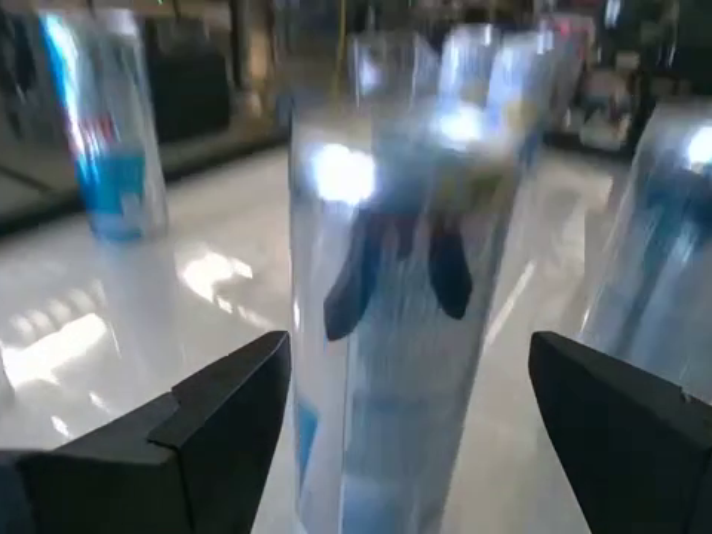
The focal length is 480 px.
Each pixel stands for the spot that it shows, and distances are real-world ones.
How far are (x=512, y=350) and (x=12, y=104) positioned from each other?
4.100 meters

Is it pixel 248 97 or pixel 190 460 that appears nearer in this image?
pixel 190 460

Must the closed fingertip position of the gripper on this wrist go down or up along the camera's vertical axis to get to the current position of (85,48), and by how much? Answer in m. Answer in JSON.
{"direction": "up", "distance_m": 0.143}

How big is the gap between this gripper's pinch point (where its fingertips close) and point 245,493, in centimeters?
4.7

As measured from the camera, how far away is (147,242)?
13.52 inches

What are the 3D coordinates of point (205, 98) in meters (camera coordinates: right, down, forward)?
(-1.081, -1.213, 3.508)

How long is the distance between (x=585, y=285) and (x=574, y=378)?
0.264 m

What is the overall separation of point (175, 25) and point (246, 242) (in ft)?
12.681

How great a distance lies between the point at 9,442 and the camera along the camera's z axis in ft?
0.635

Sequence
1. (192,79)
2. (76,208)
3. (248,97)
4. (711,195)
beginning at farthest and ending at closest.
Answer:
(248,97) > (192,79) > (76,208) > (711,195)

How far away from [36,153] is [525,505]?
3736 millimetres

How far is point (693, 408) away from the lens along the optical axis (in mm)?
67

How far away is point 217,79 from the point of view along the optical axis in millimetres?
3497

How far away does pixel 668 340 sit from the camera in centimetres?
15.3

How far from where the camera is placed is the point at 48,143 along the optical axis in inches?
130.71

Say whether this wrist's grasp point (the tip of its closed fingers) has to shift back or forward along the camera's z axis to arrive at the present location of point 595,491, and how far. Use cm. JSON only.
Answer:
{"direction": "back", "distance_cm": 2.9}

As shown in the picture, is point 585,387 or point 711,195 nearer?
point 585,387

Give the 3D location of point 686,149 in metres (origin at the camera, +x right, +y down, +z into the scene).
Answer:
(0.093, -0.033, 0.130)

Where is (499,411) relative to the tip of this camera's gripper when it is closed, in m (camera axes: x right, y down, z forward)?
(0.052, 0.047, 0.109)

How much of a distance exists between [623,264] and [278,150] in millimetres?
445

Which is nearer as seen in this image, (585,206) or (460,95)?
(585,206)

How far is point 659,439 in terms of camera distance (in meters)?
0.064

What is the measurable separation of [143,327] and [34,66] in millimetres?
3638

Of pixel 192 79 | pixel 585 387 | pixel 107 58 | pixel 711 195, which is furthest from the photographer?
pixel 192 79

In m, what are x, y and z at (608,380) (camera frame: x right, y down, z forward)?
(0.042, 0.019, 0.077)

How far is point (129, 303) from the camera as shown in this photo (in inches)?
10.98

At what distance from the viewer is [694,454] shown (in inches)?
2.29
